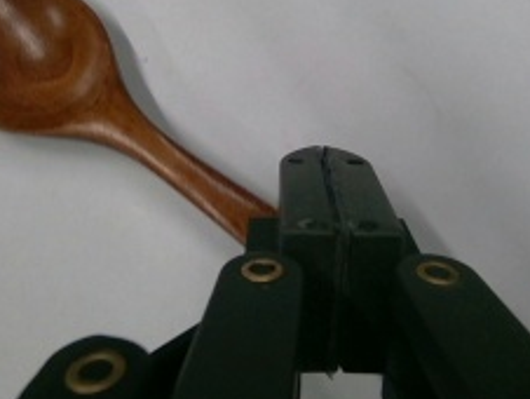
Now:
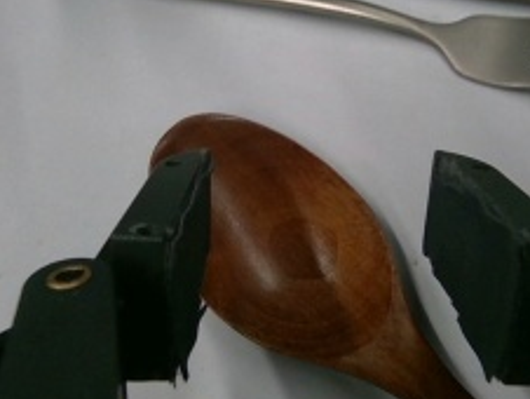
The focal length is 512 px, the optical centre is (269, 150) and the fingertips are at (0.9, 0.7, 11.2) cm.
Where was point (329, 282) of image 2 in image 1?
[65, 80]
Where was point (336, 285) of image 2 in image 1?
[70, 81]
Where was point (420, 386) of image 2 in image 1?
[124, 133]
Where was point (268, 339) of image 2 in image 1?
[6, 124]
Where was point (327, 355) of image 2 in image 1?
[52, 126]
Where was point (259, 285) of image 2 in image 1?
[4, 90]
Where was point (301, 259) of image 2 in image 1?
[44, 68]
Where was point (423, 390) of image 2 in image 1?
[125, 136]
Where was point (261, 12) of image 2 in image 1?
out of view
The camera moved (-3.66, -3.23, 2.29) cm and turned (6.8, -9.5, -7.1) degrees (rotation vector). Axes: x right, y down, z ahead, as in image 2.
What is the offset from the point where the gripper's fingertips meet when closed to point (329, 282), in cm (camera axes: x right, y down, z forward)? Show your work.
Match in image 1: (65, 80)
Lens distortion: small
Corrected for the turn = (65, 80) rotated by (-6.8, 9.5, 7.1) degrees = (165, 125)
Shift in x = 165 - 329 = -164 px
Pixels from centre = 165 - 269 = -104 px
Depth = (focal length * move right - pixels from centre * move ahead) / shift = (512 * (-3.66) - (-104) * 2.29) / (-164) = (-1873.92 - (-238.16)) / (-164) = -1635.76 / (-164) = 10.0 cm
Right of the camera = (x - centre x) * depth / focal length = (329 - 269) * 10.0 / 512 = 1.2 cm
Down from the camera = (y - centre y) * depth / focal length = (282 - 150) * 10.0 / 512 = 2.6 cm
Offset = (right, down, depth) - fingertips = (1.2, 2.6, 10.0) - (0.9, 0.7, 11.2) = (0.3, 1.9, -1.2) cm
Would closing now pinch that exact spot? maybe
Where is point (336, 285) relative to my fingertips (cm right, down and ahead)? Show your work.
Match in image 1: (70, 81)
Lens distortion: small
Corrected for the turn = (70, 81) rotated by (-6.8, 9.5, 7.1) degrees = (170, 126)
Shift in x = 170 - 336 = -166 px
Pixels from centre = 170 - 269 = -99 px
Depth = (focal length * move right - pixels from centre * move ahead) / shift = (512 * (-3.66) - (-99) * 2.29) / (-166) = (-1873.92 - (-226.71)) / (-166) = -1647.21 / (-166) = 9.9 cm
Right of the camera = (x - centre x) * depth / focal length = (336 - 269) * 9.9 / 512 = 1.3 cm
Down from the camera = (y - centre y) * depth / focal length = (285 - 150) * 9.9 / 512 = 2.6 cm
Offset = (right, down, depth) - fingertips = (1.3, 2.6, 9.9) - (0.9, 0.7, 11.2) = (0.4, 1.9, -1.3) cm
Would closing now pinch that exact spot? maybe
